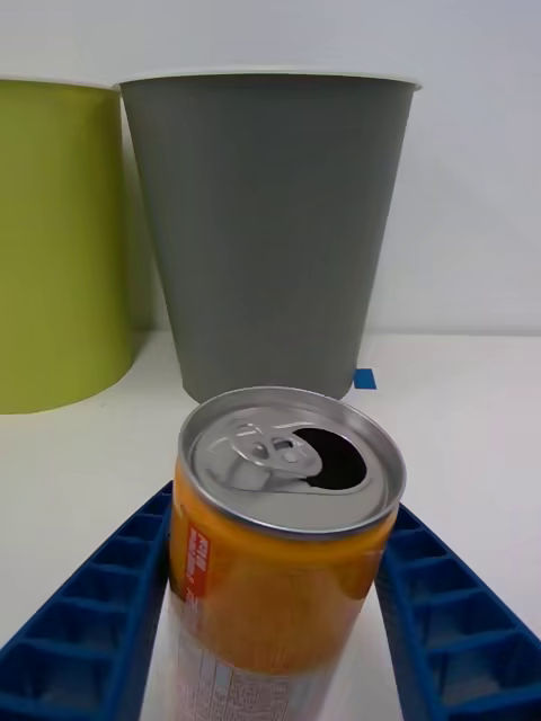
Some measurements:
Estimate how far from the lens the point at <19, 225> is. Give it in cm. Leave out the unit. 28.7
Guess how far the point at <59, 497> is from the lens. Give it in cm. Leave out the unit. 27.0
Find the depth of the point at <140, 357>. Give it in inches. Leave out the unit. 17.4
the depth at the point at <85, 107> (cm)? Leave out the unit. 28.5
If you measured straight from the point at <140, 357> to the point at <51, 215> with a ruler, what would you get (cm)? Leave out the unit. 17.6
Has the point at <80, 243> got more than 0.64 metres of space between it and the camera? no
